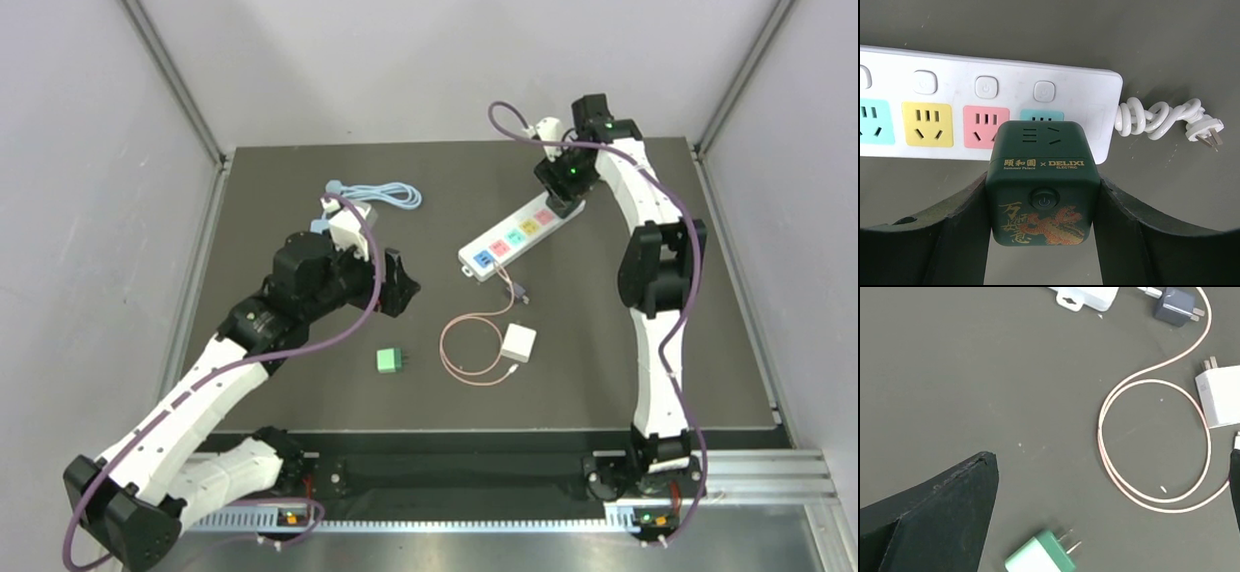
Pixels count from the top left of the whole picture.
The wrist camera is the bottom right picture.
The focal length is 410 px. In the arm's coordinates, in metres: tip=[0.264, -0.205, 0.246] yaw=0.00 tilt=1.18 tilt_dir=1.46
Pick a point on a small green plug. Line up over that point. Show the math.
Small green plug: at (1040, 565)
Going straight down, the gripper lands at: (1046, 503)
Offset right in the picture ~ -0.005 m
Offset up in the picture ~ -0.050 m
Picture right, in the arm's axes = (cos(yaw), sin(yaw)) = (cos(0.00), sin(0.00)) = (1.000, 0.000)
Picture up, in the arm's axes = (-sin(yaw), cos(yaw)) = (0.000, 1.000)
Move = offset right * picture right + offset up * picture up = -0.005 * (1.000, 0.000) + (-0.050) * (0.000, 1.000) = (-0.005, -0.050) m
Goal = tip + move = (0.264, -0.205) + (-0.005, -0.050) = (0.259, -0.255) m
Length of the move = sqrt((-0.005)**2 + (-0.050)**2) = 0.050 m
Lined up already (within 0.02 m)? 0.050 >= 0.02, so no
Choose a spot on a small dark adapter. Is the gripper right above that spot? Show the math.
Small dark adapter: at (1175, 305)
Going straight down, the gripper lands at: (1046, 503)
Offset right in the picture ~ 0.118 m
Offset up in the picture ~ 0.198 m
Picture right, in the arm's axes = (cos(yaw), sin(yaw)) = (cos(0.00), sin(0.00)) = (1.000, 0.000)
Picture up, in the arm's axes = (-sin(yaw), cos(yaw)) = (0.000, 1.000)
Move = offset right * picture right + offset up * picture up = 0.118 * (1.000, 0.000) + 0.198 * (0.000, 1.000) = (0.118, 0.198) m
Goal = tip + move = (0.264, -0.205) + (0.118, 0.198) = (0.382, -0.007) m
Length of the move = sqrt(0.118**2 + 0.198**2) = 0.230 m
Lined up (within 0.02 m)? 0.230 >= 0.02, so no
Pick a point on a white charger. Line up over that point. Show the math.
White charger: at (1230, 395)
Going straight down, the gripper lands at: (1046, 503)
Offset right in the picture ~ 0.175 m
Offset up in the picture ~ 0.108 m
Picture right, in the arm's axes = (cos(yaw), sin(yaw)) = (cos(0.00), sin(0.00)) = (1.000, 0.000)
Picture up, in the arm's axes = (-sin(yaw), cos(yaw)) = (0.000, 1.000)
Move = offset right * picture right + offset up * picture up = 0.175 * (1.000, 0.000) + 0.108 * (0.000, 1.000) = (0.175, 0.108) m
Goal = tip + move = (0.264, -0.205) + (0.175, 0.108) = (0.439, -0.097) m
Length of the move = sqrt(0.175**2 + 0.108**2) = 0.206 m
Lined up already (within 0.02 m)? 0.206 >= 0.02, so no
